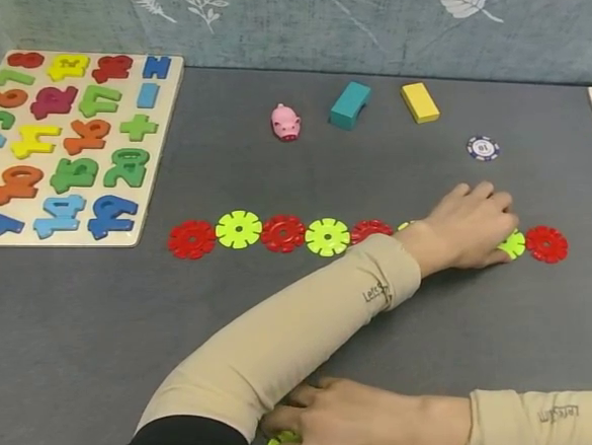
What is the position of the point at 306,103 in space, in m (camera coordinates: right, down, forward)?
(0.013, -0.169, 0.632)

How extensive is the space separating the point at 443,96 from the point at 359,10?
17.1 cm

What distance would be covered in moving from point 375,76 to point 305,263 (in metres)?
0.313

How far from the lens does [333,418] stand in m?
0.384

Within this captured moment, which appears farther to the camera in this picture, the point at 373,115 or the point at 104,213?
the point at 373,115

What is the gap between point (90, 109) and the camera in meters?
0.620

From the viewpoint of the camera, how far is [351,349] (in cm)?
50.2

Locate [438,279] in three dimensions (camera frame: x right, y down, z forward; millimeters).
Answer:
(153, 68, 531)

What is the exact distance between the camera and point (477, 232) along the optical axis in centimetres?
45.7

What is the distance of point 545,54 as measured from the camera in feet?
2.003

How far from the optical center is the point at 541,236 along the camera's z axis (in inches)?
21.36

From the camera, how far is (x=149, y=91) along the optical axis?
63.3 cm

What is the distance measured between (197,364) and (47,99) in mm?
453

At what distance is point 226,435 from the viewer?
12.36 inches

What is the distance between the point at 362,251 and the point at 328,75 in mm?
351

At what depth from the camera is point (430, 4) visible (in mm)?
552

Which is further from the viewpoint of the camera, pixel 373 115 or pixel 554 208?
pixel 373 115

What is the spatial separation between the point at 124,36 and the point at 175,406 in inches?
20.21

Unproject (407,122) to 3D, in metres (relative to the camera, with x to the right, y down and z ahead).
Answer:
(0.143, -0.141, 0.618)

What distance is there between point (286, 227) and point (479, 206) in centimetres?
20.7
